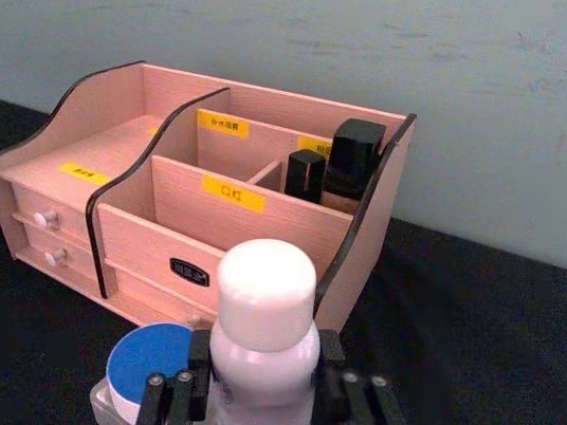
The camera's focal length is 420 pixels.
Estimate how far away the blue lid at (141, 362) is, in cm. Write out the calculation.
Physical size ≈ 4.9 cm
Endpoints: (112, 385), (185, 328)
Size in the image = √((185 - 112)² + (385 - 328)²) = 93 px
Depth = focal length · physical size / size in the image = 420 · 4.9 / 93 = 22.1 cm
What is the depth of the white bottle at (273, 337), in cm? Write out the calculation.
Physical size ≈ 3.7 cm
Endpoints: (211, 337), (317, 337)
Size in the image = 317 - 211 = 106 px
Depth = focal length · physical size / size in the image = 420 · 3.7 / 106 = 14.7 cm
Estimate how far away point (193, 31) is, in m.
0.483
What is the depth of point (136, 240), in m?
0.274
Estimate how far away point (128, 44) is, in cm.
53.9
